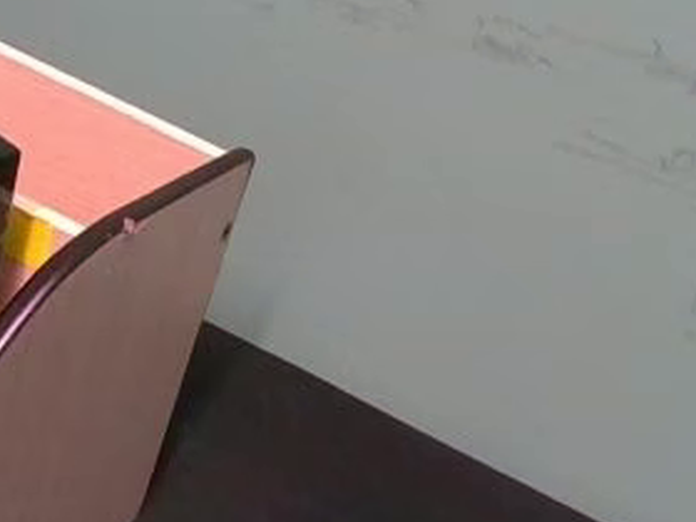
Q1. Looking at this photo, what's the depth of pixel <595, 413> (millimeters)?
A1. 416

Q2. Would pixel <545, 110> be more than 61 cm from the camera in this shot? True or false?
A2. False.

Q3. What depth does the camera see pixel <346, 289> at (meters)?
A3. 0.44

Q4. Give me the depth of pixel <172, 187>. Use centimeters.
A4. 24

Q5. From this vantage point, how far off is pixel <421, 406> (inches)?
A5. 18

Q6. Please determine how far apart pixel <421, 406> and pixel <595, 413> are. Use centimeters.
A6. 8

